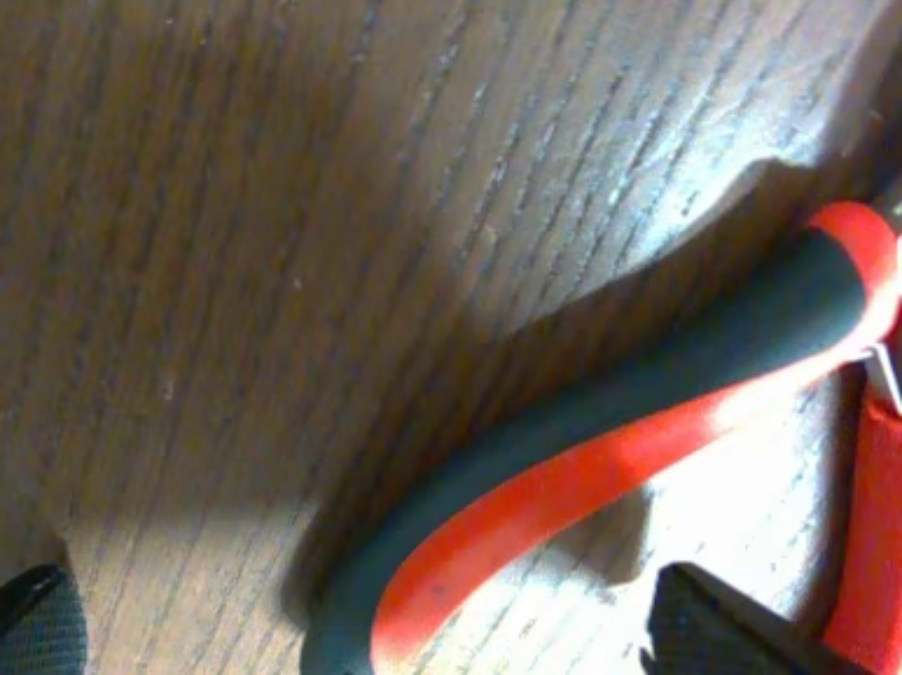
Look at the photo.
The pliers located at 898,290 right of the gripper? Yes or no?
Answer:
Yes
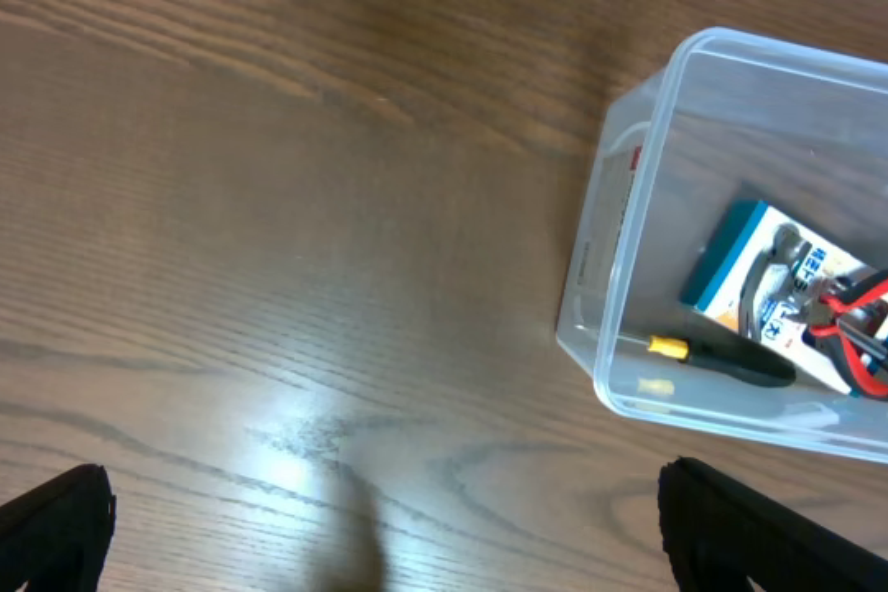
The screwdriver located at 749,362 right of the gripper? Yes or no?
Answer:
Yes
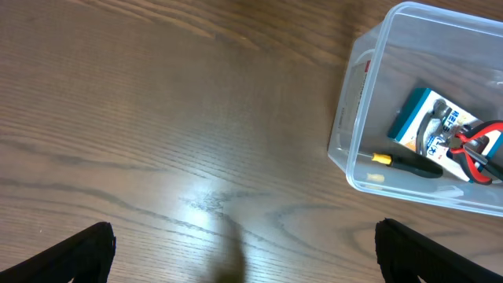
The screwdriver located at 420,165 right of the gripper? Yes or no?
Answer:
Yes
